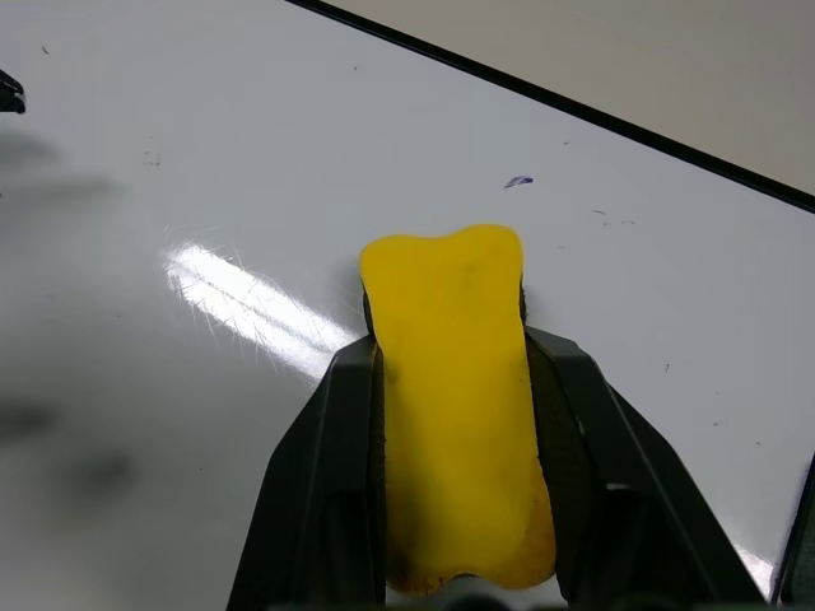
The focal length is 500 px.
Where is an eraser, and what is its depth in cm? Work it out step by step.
Position in the image: (447, 382)
Edge pixels: (441, 237), (474, 573)
Span in the image = √((474 − 441)² + (573 − 237)²) = 338 px
True span ≈ 6.4 cm
Depth = focal length × true span / span in the image = 500 × 6.4 / 338 = 9.5 cm
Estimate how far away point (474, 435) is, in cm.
8.6
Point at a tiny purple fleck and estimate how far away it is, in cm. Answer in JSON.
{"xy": [517, 180], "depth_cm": 13.6}
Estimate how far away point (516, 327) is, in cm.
9.5
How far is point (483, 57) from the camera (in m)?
0.15
